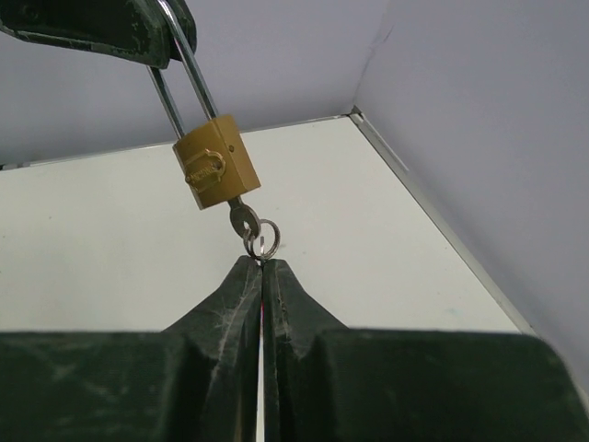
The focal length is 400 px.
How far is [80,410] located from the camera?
2.9 centimetres

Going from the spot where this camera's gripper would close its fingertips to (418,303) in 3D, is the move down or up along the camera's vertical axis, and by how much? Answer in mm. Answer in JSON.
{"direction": "down", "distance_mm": 98}

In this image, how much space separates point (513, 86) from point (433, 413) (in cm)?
62.6

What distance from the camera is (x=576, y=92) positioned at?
1.585ft

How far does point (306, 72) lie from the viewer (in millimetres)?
767

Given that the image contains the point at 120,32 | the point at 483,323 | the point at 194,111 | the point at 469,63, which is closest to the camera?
the point at 120,32

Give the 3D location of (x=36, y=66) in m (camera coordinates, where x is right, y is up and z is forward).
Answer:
(-0.376, 0.225, 0.548)

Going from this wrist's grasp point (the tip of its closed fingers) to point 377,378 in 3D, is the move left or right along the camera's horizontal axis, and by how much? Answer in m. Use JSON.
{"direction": "right", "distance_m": 0.019}

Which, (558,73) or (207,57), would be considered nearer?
(558,73)

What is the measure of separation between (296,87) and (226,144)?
70.5 centimetres

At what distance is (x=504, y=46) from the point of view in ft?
1.803

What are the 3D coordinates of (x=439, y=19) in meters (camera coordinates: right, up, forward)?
(0.227, 0.317, 0.635)

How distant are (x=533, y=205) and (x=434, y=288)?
0.175 meters

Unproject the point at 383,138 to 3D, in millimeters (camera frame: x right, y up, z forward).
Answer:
(179, 168, 820)

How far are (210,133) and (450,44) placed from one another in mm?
620

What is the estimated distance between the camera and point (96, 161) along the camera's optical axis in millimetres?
639

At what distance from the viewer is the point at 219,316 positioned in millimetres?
87

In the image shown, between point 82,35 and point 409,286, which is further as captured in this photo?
point 409,286

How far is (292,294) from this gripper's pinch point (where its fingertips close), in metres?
0.046

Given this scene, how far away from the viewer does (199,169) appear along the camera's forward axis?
12.8 centimetres

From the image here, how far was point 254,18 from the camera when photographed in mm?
640

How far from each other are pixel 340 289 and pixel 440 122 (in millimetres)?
341

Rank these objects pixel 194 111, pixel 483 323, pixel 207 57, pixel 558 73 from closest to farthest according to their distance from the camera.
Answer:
pixel 558 73 < pixel 483 323 < pixel 207 57 < pixel 194 111

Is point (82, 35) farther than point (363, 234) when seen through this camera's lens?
No

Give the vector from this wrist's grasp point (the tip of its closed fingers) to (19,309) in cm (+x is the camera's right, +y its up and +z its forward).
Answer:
(-32.4, -9.2, 31.3)

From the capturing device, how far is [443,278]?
605mm

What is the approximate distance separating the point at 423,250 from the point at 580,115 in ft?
0.866
